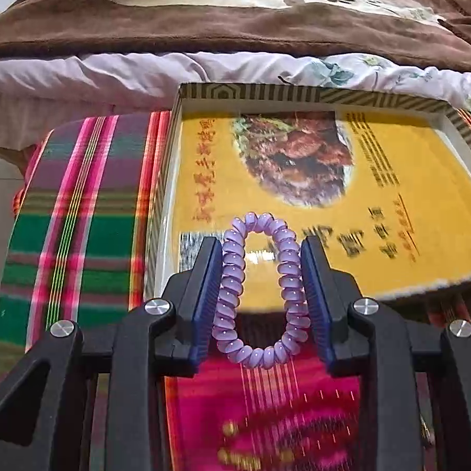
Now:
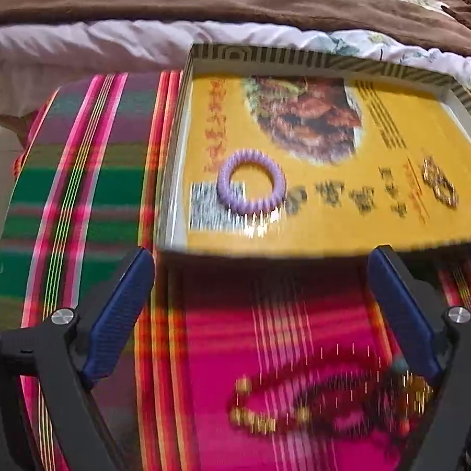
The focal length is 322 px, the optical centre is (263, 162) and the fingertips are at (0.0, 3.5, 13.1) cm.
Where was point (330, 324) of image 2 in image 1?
[315, 370]
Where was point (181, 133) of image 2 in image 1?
[169, 180]
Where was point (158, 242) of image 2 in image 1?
[147, 294]
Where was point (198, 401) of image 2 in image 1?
[189, 441]
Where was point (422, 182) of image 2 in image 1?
[413, 219]
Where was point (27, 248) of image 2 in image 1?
[26, 294]
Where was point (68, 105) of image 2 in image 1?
[60, 149]
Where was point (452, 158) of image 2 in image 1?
[446, 191]
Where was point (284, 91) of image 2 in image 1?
[274, 129]
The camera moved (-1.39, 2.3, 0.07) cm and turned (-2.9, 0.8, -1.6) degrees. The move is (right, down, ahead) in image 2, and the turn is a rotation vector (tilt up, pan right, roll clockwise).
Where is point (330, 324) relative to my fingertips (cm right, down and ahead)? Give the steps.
Match in image 1: (315, 370)
Lens distortion: large, but it has little effect on this depth
With the camera's turn undone = (315, 370) rotated by (2.9, -0.8, 1.6) degrees = (303, 348)
Disparity in x = 303 - 330 = -27 px
Pixels from centre = 303 - 263 = 40 px
Depth = (focal length * move right - pixels from centre * move ahead) / disparity = (322 * (-1.39) - 40 * 0.07) / (-27) = (-447.58 - 2.8) / (-27) = -450.38 / (-27) = 16.7 cm
Right of the camera ~ 3.9 cm
Down from the camera ~ 9.4 cm
Offset = (right, down, depth) - fingertips = (3.9, 9.4, 16.7) - (0.0, 3.5, 13.1) = (3.9, 5.9, 3.6) cm
Between the fingers? no
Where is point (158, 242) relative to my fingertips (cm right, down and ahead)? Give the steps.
Match in image 1: (147, 294)
Lens distortion: too large to triangulate
Estimated depth ~ 15.9 cm
Right of the camera ~ -5.5 cm
Down from the camera ~ 4.2 cm
Offset = (right, down, depth) - fingertips = (-5.5, 4.2, 15.9) - (0.0, 3.5, 13.1) = (-5.5, 0.7, 2.8) cm
Between the fingers? no
